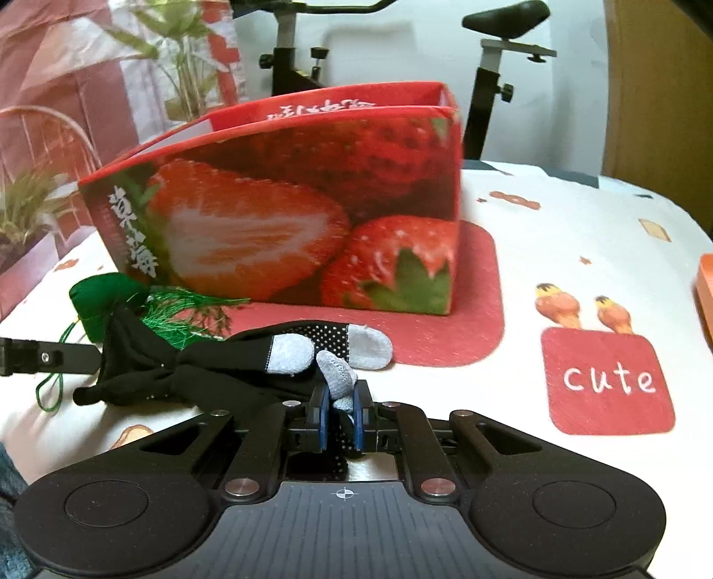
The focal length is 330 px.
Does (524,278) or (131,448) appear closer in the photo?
(131,448)

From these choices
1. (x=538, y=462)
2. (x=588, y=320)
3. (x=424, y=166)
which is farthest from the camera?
(x=588, y=320)

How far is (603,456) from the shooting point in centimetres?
11.6

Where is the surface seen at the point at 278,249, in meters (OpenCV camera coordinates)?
(-0.041, -0.039, 0.206)

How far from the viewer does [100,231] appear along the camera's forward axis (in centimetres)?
24.2

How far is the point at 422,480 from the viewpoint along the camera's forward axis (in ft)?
0.20

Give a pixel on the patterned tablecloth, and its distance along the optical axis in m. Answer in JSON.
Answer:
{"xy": [601, 249], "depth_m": 0.238}

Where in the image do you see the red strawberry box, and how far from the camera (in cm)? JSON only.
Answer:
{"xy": [289, 231], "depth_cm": 19.4}

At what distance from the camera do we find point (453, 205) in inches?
6.18

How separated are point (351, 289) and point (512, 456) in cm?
15.8

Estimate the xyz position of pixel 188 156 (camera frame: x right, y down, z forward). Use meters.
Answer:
(-0.094, -0.095, 0.172)

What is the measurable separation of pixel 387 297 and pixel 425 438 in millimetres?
136

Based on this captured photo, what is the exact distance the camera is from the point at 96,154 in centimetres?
43.9

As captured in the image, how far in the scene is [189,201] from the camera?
0.643 feet

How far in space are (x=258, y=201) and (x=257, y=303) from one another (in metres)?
0.09

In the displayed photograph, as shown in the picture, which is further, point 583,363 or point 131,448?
point 583,363

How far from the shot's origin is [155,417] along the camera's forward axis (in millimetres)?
178

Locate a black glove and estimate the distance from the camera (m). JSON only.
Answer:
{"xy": [214, 369], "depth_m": 0.168}

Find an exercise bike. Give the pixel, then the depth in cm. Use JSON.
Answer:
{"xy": [499, 53], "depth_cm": 57.7}

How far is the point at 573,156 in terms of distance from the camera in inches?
26.25

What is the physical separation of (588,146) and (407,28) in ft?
2.35
